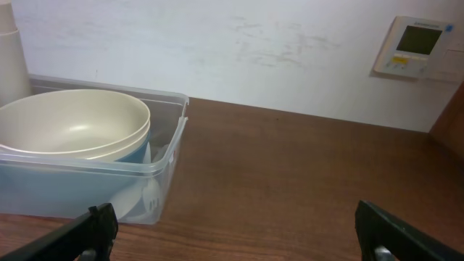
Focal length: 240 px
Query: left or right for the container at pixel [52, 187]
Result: left
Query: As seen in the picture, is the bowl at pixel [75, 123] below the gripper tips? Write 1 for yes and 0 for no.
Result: 0
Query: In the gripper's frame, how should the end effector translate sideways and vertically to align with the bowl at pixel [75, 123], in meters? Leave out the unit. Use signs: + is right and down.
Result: [-0.234, 0.066]
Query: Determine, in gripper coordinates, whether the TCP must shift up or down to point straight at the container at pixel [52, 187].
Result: down
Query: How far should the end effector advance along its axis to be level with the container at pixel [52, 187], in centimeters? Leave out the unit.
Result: 11.4
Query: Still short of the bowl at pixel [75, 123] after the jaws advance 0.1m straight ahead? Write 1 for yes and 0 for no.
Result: 1
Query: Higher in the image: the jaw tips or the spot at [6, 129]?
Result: the spot at [6, 129]
